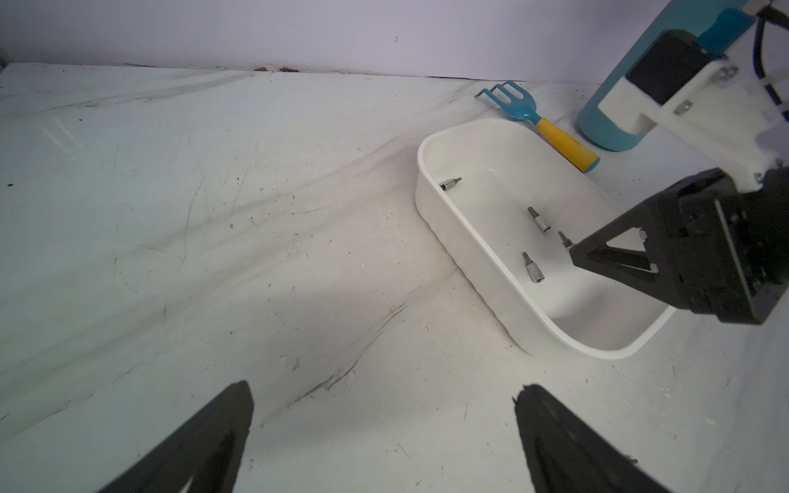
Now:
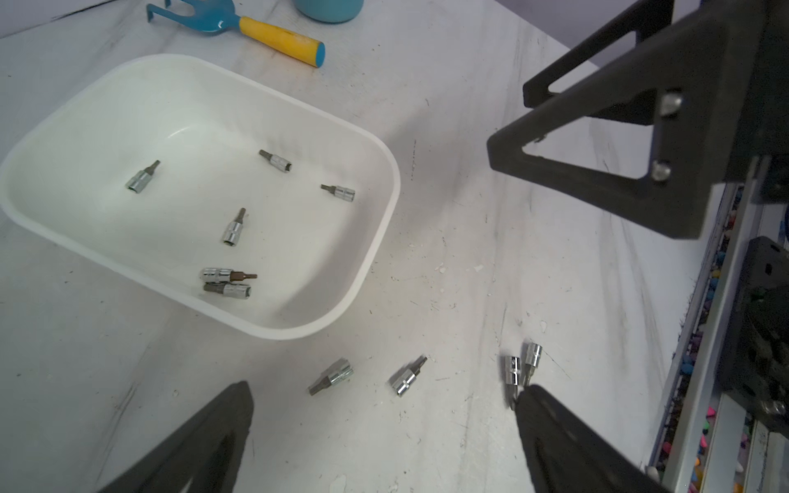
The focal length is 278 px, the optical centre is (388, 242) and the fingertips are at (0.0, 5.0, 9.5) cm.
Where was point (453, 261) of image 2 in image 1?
[681, 395]
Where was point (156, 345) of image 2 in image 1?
[423, 289]
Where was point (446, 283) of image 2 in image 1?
[668, 410]
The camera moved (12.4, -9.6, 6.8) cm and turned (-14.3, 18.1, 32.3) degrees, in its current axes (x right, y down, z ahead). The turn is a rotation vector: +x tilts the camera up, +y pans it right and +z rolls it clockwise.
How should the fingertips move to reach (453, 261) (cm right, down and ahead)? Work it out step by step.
Same point in image 1: (681, 395)
Lens distortion: small
With the camera's turn undone = (681, 395) rotated by (14.3, -18.1, -32.3) degrees = (544, 183)
Shift in x = 544 - 453 = 91 px
Pixels from centre = 544 - 388 = 156 px
Depth = (focal length * move right - pixels from centre * move ahead) / shift = (278 * 12.4 - 156 * 6.8) / 91 = (3447.2 - 1060.8) / 91 = 2386.4 / 91 = 26.2 cm
Right of the camera: about 6.2 cm
Down from the camera: about 1.6 cm
Offset = (right, down, depth) - fingertips = (6.2, 1.6, 26.2) - (0.0, 5.0, 9.5) = (6.2, -3.4, 16.7) cm
Between the fingers? no
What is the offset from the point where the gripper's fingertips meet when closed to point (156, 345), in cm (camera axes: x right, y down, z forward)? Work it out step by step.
Same point in image 1: (423, 289)
Lens distortion: small
With the camera's turn undone = (423, 289) rotated by (14.3, -18.1, -32.3) degrees = (339, 221)
Shift in x = 339 - 156 = 183 px
Pixels from centre = 339 - 388 = -49 px
Depth = (focal length * move right - pixels from centre * move ahead) / shift = (278 * 12.4 - (-49) * 6.8) / 183 = (3447.2 - (-333.2)) / 183 = 3780.4 / 183 = 20.7 cm
Right of the camera: about -17.3 cm
Down from the camera: about 7.2 cm
Offset = (right, down, depth) - fingertips = (-17.3, 7.2, 20.7) - (0.0, 5.0, 9.5) = (-17.3, 2.2, 11.2) cm
Between the fingers? no
